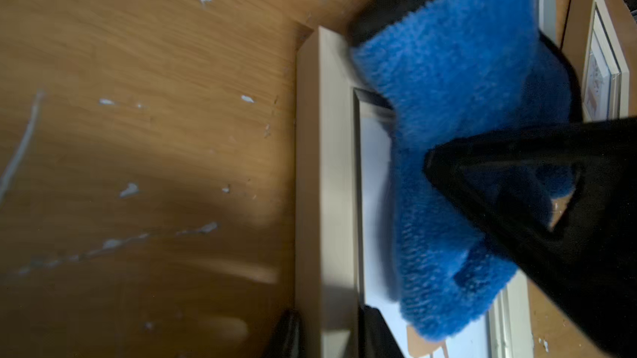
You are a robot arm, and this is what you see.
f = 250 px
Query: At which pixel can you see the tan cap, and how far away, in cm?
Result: I don't see the tan cap anywhere in the frame.
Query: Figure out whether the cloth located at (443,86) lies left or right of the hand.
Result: The cloth located at (443,86)? right.
